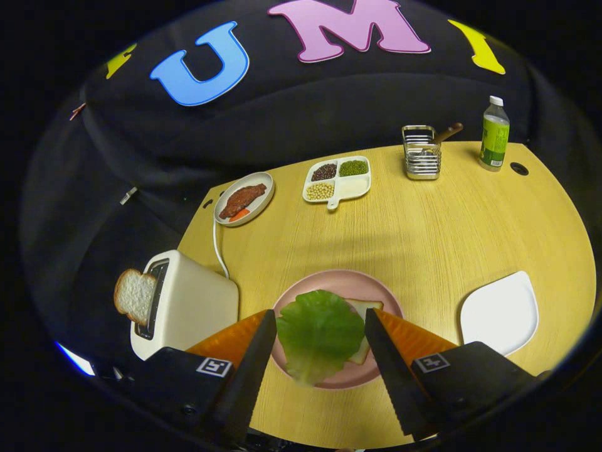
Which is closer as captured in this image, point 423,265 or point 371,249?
point 423,265

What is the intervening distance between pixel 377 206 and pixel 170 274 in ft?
1.275

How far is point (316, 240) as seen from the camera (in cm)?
39.4

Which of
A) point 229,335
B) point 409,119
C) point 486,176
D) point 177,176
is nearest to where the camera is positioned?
point 229,335

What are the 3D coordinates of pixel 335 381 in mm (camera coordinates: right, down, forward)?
(38, 235, 194)

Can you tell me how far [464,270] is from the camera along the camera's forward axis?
0.775 ft

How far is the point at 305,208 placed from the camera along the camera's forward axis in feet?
1.531

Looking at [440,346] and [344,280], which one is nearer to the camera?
[440,346]

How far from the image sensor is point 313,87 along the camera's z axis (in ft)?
1.392

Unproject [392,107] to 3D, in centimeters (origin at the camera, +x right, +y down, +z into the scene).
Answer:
(24.0, -38.0, 43.7)

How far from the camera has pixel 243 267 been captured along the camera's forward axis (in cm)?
42.2

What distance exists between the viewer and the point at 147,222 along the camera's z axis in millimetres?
760

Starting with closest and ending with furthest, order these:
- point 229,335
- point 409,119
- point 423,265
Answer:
point 229,335 → point 423,265 → point 409,119

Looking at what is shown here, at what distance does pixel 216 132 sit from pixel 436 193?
65.9 cm

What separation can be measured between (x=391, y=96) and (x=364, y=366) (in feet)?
2.181

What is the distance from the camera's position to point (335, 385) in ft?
0.605

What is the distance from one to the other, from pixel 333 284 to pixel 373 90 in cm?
54.4

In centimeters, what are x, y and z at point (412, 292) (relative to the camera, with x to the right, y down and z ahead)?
(16.3, 11.2, 25.8)

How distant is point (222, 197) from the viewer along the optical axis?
2.017ft

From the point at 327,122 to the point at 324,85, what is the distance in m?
0.132

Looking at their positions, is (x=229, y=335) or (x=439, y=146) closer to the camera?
(x=229, y=335)

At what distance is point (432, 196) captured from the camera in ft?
1.151

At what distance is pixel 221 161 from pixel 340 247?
0.574m
